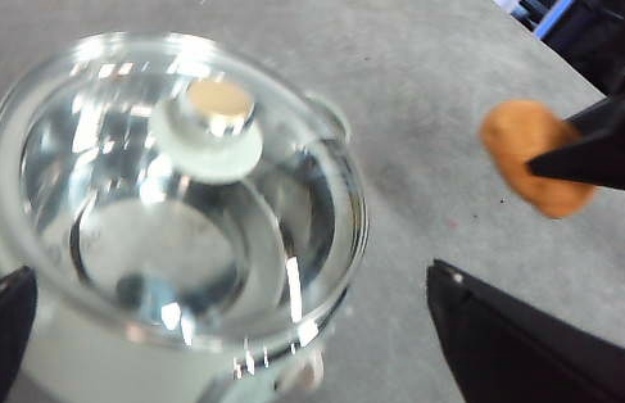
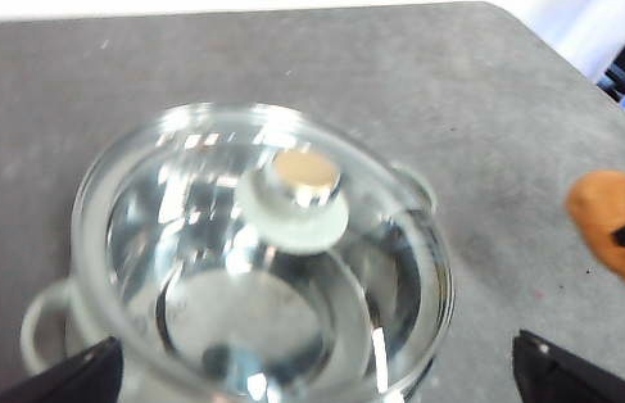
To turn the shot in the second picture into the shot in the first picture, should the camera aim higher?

No.

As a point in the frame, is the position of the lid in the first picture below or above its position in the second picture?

Above.

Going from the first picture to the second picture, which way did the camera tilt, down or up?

Up.

